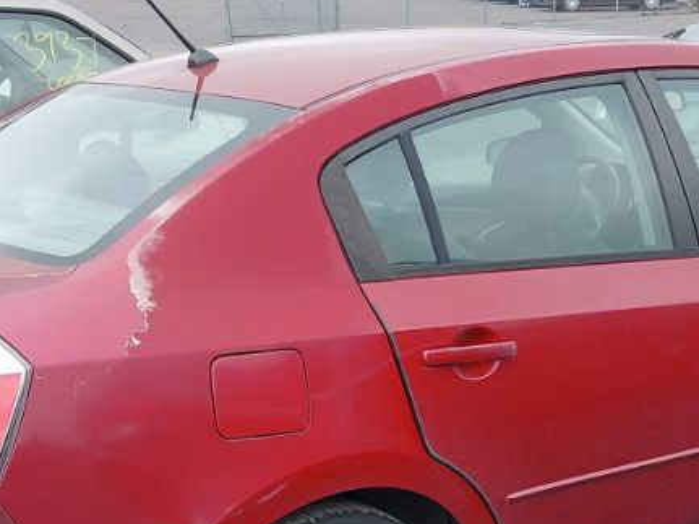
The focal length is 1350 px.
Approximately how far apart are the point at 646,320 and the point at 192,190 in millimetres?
1208

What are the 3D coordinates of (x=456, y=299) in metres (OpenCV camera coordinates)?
(0.25, 0.09, 3.11)

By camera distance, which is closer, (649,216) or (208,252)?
(208,252)

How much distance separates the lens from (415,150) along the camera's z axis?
10.5 feet

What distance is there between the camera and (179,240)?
286 centimetres

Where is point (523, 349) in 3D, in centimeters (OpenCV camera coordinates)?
(41, 21, 317)

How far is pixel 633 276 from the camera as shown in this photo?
344cm

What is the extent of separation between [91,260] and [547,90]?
4.25ft

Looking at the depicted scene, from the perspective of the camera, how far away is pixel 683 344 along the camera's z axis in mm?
3458

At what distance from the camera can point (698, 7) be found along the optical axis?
4014 cm

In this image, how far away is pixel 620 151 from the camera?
3589mm

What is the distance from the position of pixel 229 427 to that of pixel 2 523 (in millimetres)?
480

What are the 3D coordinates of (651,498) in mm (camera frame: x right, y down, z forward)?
(803, 627, 3528)

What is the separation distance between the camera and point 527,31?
4026mm

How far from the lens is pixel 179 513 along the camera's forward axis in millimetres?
2678

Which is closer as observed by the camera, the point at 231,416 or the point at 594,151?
the point at 231,416

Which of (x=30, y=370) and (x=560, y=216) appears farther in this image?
(x=560, y=216)

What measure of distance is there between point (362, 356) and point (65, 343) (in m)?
0.64

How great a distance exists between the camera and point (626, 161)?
3.59 m

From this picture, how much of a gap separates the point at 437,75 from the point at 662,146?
71 centimetres

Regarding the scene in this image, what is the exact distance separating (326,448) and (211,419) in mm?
268
